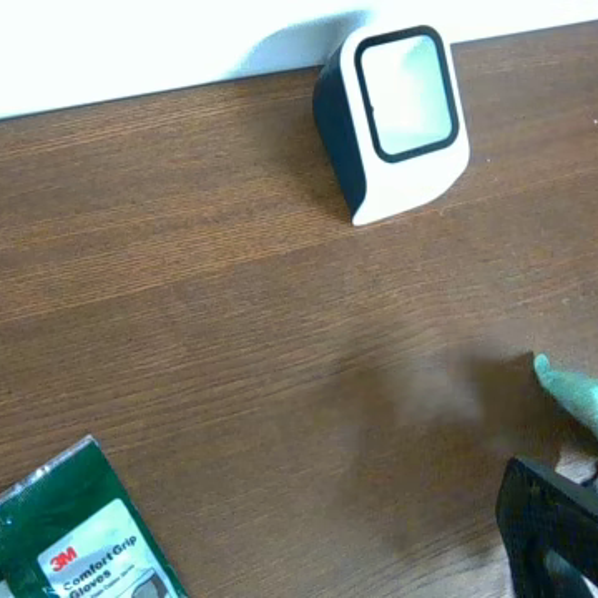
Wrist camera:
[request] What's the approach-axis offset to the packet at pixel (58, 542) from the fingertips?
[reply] Approx. 165 mm.
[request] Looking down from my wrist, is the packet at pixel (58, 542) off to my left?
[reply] Yes.
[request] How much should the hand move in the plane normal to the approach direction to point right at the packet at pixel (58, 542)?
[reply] Left 111 mm, then down 213 mm.
